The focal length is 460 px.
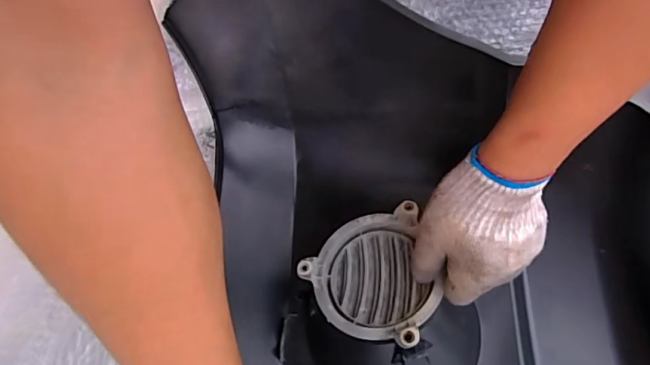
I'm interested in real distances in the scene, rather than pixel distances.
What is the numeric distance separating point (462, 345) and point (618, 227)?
0.593 ft

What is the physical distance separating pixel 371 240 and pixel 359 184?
0.237 ft

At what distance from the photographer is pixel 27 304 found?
1.211 ft

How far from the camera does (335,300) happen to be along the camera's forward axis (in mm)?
436

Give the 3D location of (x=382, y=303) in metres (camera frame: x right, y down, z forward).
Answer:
(0.053, 0.111, 0.429)

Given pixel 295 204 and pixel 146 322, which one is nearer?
pixel 146 322

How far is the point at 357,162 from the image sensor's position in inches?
20.03

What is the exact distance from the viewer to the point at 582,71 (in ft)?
0.878

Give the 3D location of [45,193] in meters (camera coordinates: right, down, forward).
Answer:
(-0.114, 0.004, 0.196)

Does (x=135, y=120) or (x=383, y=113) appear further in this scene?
(x=383, y=113)

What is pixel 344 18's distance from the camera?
445 millimetres

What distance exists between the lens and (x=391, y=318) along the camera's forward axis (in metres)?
0.418

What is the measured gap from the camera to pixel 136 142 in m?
0.210

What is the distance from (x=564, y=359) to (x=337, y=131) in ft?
1.012

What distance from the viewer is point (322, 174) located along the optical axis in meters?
0.513

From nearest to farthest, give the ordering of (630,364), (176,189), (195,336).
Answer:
(176,189) < (195,336) < (630,364)

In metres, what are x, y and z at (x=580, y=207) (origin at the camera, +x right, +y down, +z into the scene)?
(0.249, 0.024, 0.443)

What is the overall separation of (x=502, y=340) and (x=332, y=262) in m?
0.176

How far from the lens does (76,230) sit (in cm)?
20.5

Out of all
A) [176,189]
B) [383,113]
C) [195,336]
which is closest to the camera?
[176,189]

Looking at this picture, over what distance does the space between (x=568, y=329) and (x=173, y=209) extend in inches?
14.86

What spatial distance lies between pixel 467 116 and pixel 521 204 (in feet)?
0.513

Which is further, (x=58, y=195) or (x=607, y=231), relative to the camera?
(x=607, y=231)
